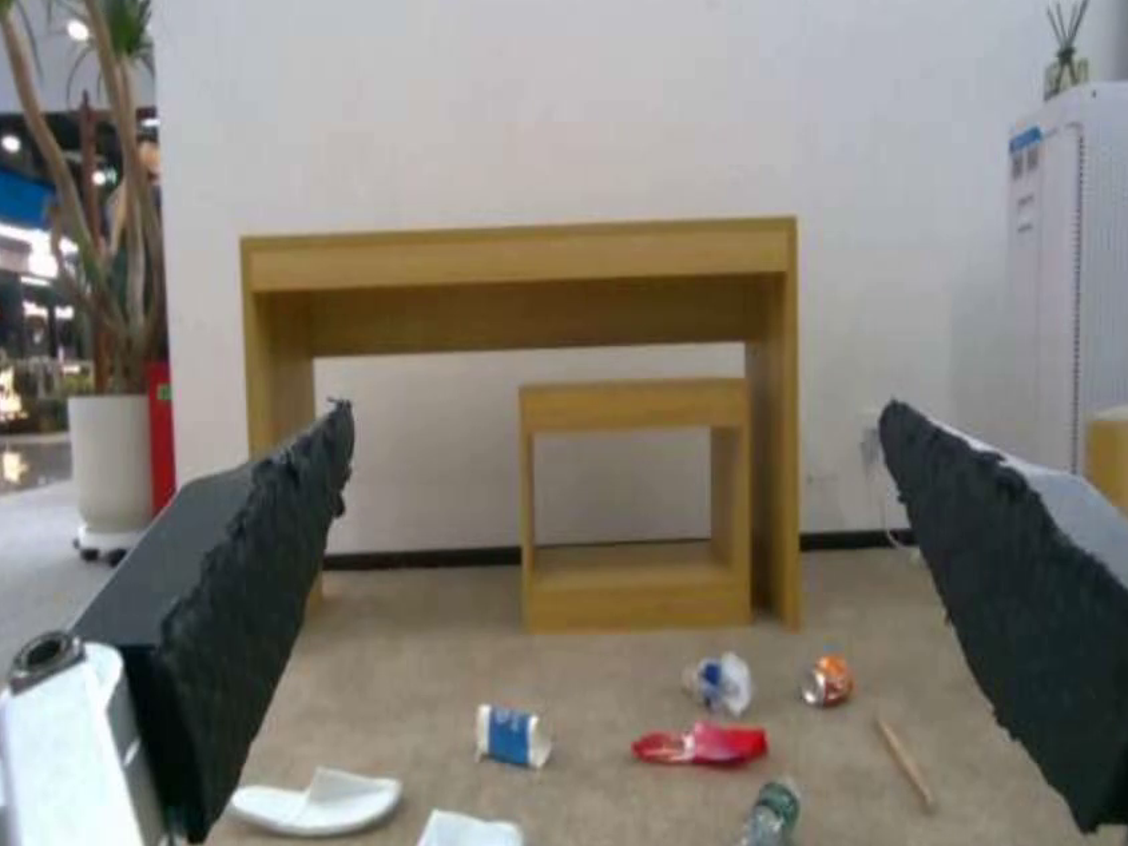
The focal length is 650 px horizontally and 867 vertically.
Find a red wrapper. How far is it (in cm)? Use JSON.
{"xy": [711, 743], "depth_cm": 108.8}
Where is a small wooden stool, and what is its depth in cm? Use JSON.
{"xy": [644, 583], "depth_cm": 166.9}
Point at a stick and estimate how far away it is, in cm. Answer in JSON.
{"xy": [894, 743], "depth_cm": 110.0}
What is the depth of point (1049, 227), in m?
1.73
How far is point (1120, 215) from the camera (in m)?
1.65
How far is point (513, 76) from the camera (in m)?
2.15
